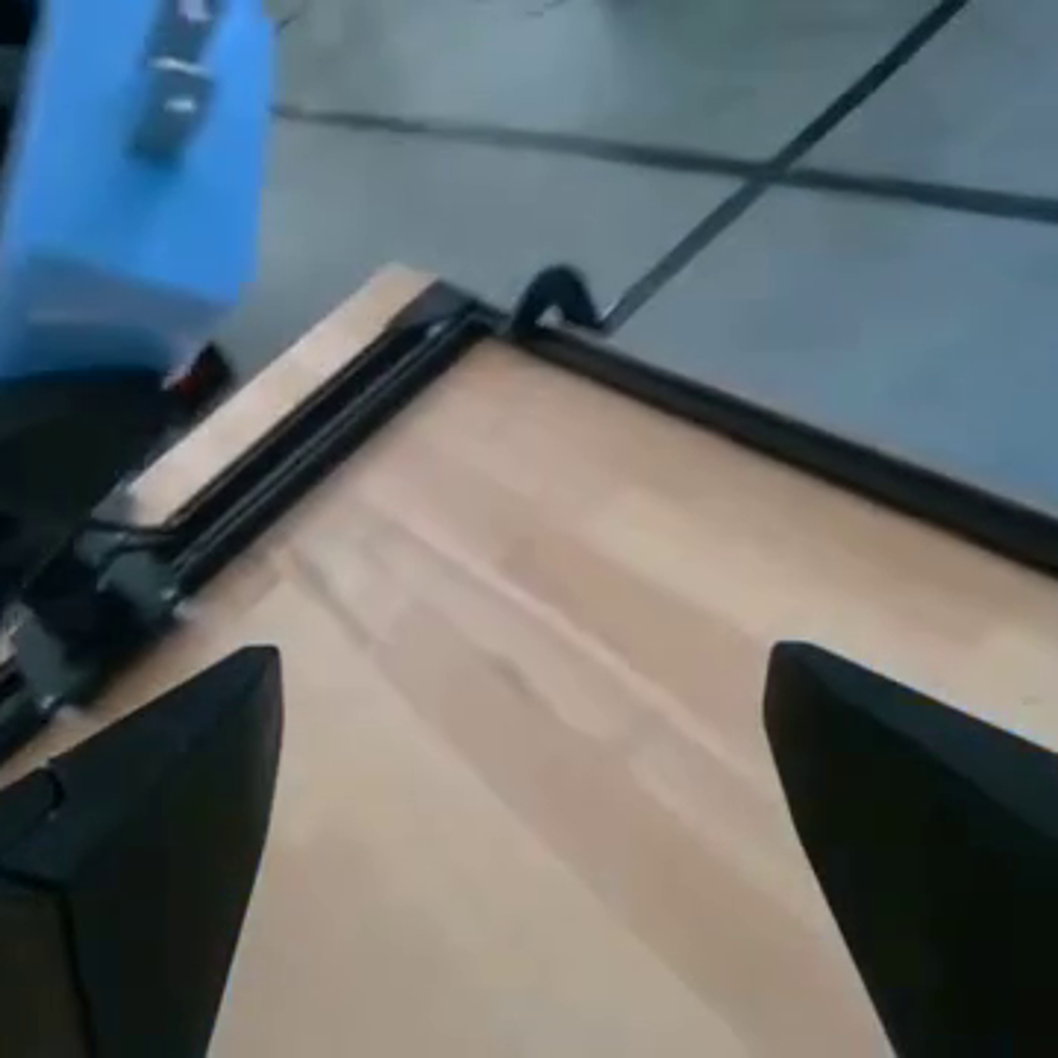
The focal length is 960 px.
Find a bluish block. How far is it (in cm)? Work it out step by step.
Pixel: (124, 148)
Edge pixels: (0, 183), (260, 207)
Size in pixels = √((260 - 0)² + (207 - 183)²) = 261 px
True size ≈ 3.0 cm
Distance = focal length · true size / size in pixels = 960 · 3.0 / 261 = 11.0 cm
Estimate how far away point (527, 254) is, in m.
2.51
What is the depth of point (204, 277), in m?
0.12
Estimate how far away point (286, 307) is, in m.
2.92
